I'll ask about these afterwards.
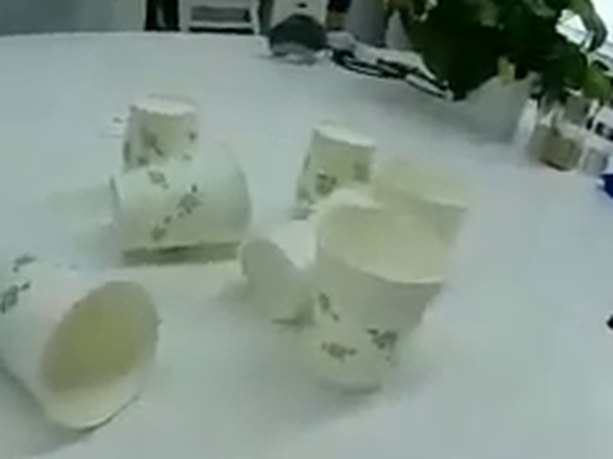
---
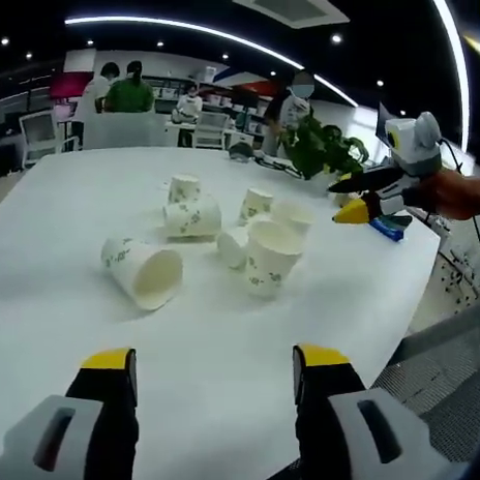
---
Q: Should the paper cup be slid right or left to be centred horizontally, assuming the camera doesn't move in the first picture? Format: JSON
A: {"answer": "right"}
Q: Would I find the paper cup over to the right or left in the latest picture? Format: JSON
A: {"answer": "left"}
